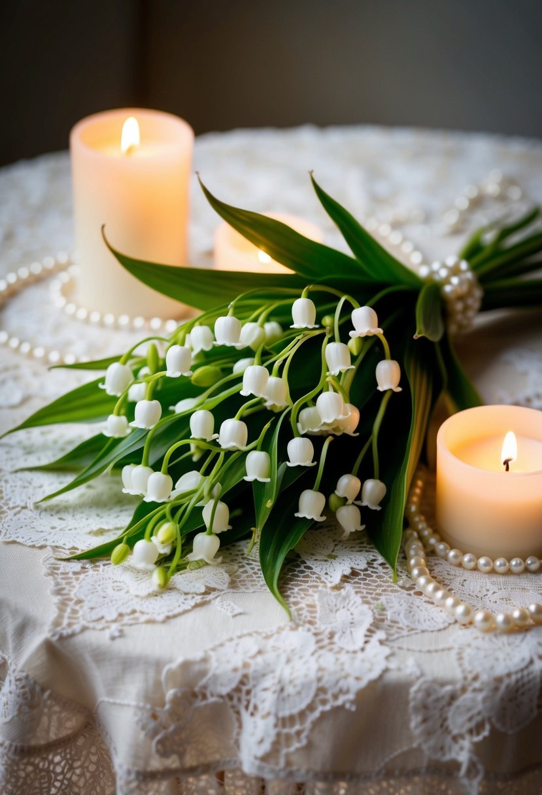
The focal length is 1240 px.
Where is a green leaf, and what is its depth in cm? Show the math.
Location: (288, 245)
Edge pixels: (199, 183), (368, 283)
Apparent size = √((368 − 199)² + (283 − 183)²) = 196 px
Actual size ≈ 9.4 cm
Depth = focal length × actual size / apparent size = 1240 × 9.4 / 196 = 59.5 cm
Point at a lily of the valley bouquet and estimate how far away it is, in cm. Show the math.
Location: (286, 393)
Edge pixels: (80, 556), (541, 235)
Apparent size = √((541 − 80)² + (556 − 235)²) = 562 px
Actual size ≈ 25.5 cm
Depth = focal length × actual size / apparent size = 1240 × 25.5 / 562 = 56.3 cm
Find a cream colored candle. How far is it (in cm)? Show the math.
Location: (129, 205)
Edge pixels: (122, 313), (135, 110)
Apparent size = √((135 − 122)² + (313 − 110)²) = 203 px
Actual size ≈ 11.6 cm
Depth = focal length × actual size / apparent size = 1240 × 11.6 / 203 = 70.9 cm
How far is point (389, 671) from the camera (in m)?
0.493
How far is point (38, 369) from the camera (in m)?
0.686
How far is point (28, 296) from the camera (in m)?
0.759
